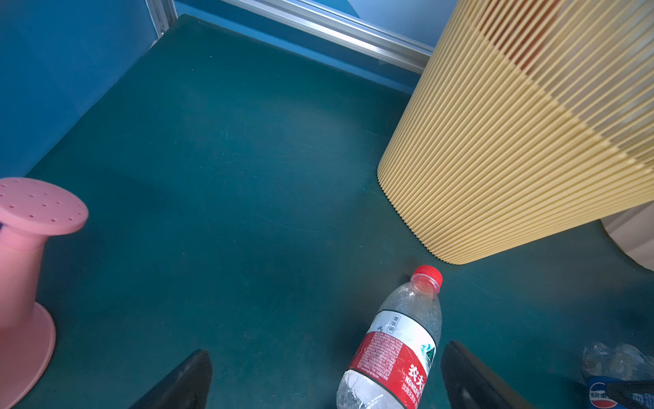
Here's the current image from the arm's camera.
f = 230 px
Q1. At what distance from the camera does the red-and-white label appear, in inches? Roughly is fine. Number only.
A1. 8

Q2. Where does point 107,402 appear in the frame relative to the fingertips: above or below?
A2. below

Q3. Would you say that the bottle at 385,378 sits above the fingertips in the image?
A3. no

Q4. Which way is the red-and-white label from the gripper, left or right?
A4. right

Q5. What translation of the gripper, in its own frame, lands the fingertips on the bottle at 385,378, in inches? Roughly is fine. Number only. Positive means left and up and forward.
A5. (-2, -4, 2)

